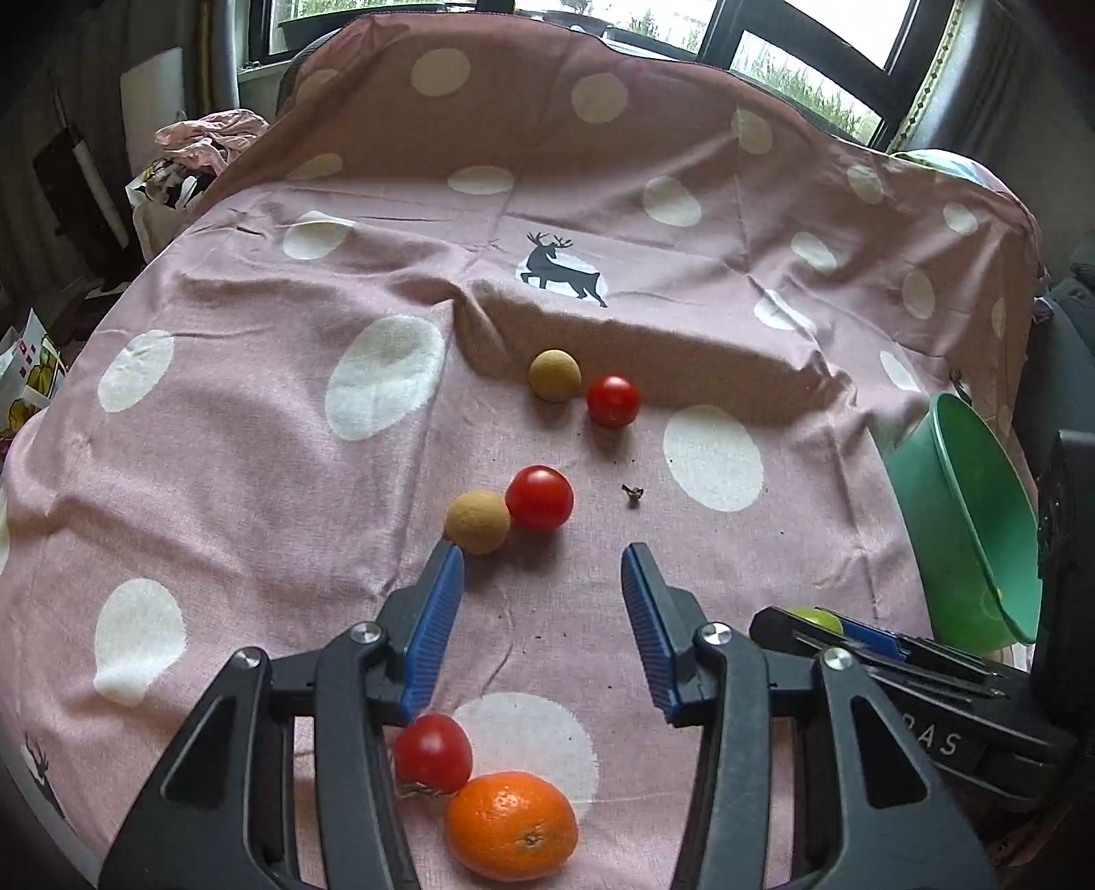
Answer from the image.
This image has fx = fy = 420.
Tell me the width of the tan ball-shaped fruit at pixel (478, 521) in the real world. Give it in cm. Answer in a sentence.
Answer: In reality, the tan ball-shaped fruit at pixel (478, 521) is 2.7 centimeters wide.
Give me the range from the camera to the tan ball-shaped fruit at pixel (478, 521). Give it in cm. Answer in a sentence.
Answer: The tan ball-shaped fruit at pixel (478, 521) sits 15.8 centimeters from the camera.
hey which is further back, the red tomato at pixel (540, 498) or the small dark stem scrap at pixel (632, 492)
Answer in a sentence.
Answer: Of the red tomato at pixel (540, 498) and the small dark stem scrap at pixel (632, 492), the one farther from the camera is the small dark stem scrap.
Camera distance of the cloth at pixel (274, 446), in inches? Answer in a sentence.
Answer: Measured from the camera, the cloth at pixel (274, 446) is 6.7 inches away.
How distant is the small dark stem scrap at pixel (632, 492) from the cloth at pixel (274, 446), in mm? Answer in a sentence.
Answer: The straight-line distance between the cloth at pixel (274, 446) and the small dark stem scrap at pixel (632, 492) is 176 millimeters.
